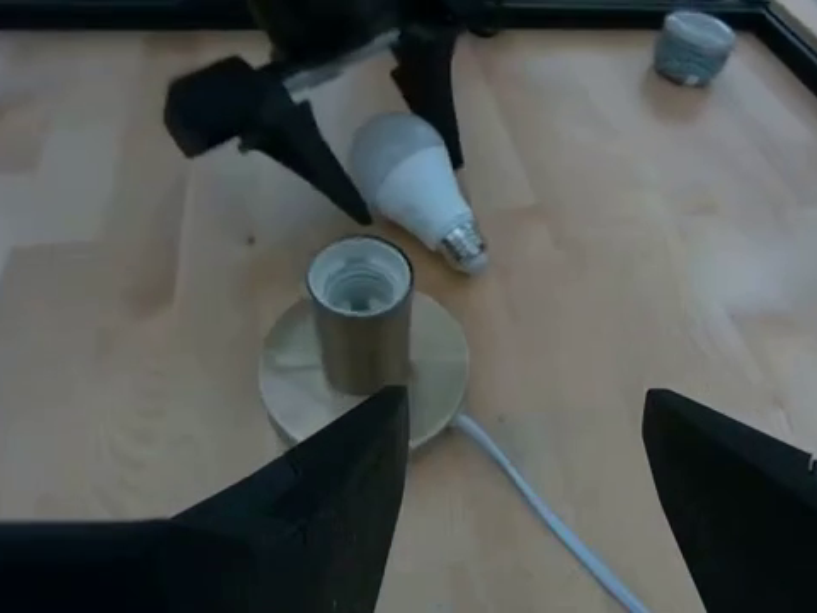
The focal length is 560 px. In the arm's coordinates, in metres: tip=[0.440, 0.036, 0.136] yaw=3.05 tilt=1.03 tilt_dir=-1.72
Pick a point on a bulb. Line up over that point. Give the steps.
Bulb: pixel (400, 162)
Where the gripper would land: (464, 576)
Error right in the image ≈ -0.041 m
Error up in the image ≈ 0.190 m
Image right, in the arm's axes = (cos(yaw), sin(yaw)) = (cos(3.05), sin(3.05)) = (-0.996, 0.091)
Image up, in the arm's axes = (-sin(yaw), cos(yaw)) = (-0.091, -0.996)
Move = error right · image right + error up · image up = -0.041 · (-0.996, 0.091) + 0.190 · (-0.091, -0.996) = (0.024, -0.193) m
Goal = tip + move = (0.440, 0.036) + (0.024, -0.193) = (0.464, -0.157) m
Length of the move = √(0.024² + (-0.193)²) = 0.194 m
Lined up already (within 0.02 m)? 0.194 ≥ 0.02, so no
